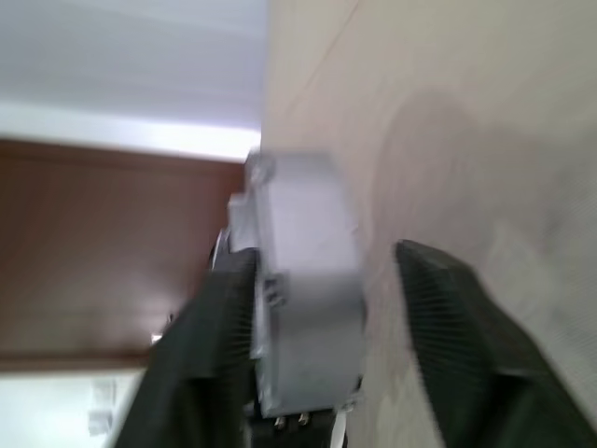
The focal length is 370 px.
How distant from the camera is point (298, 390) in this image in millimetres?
105

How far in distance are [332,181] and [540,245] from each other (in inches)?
2.44

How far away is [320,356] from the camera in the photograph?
0.10 m

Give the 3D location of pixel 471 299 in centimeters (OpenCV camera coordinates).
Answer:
(3.5, 1.5, 7.2)

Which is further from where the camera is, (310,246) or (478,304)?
(310,246)

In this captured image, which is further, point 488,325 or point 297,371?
point 297,371

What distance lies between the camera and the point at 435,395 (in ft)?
0.25

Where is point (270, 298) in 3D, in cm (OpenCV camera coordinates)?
(-0.6, 1.9, 9.5)

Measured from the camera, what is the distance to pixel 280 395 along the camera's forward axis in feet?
0.34

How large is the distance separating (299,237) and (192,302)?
35 mm

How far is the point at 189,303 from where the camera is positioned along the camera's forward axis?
7.4 centimetres

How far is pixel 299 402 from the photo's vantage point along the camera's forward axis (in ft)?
0.35

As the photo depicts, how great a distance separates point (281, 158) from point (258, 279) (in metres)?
0.04

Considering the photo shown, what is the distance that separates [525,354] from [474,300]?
0.041ft

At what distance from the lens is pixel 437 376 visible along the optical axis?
0.254 feet

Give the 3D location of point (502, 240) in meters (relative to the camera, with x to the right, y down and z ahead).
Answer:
(0.066, 0.005, 0.115)

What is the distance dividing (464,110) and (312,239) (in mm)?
85

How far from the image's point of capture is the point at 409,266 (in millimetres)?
91

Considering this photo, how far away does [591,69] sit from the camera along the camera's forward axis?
3.87 inches
